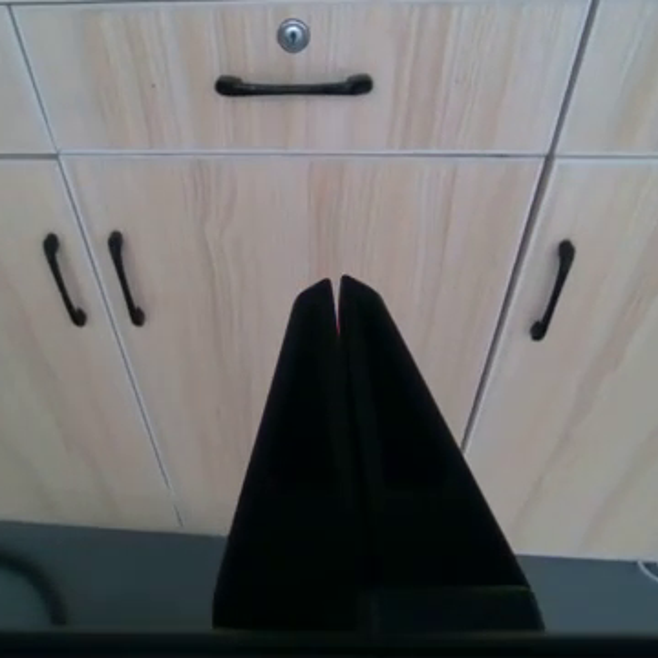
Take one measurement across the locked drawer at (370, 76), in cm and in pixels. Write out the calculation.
Real size ≈ 36.2 cm
Edges: (35, 76), (567, 76)
Apparent size = 567 - 35 = 532 px
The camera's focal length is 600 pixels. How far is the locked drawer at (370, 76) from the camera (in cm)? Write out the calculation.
Distance = focal length · real size / apparent size = 600 · 36.2 / 532 = 40.8 cm
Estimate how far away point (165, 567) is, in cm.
105.1
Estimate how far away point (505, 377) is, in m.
0.652
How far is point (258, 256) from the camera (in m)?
0.524
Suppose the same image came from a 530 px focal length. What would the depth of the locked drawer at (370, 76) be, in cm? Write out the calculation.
Distance = focal length · real size / apparent size = 530 · 36.2 / 532 = 36.1 cm
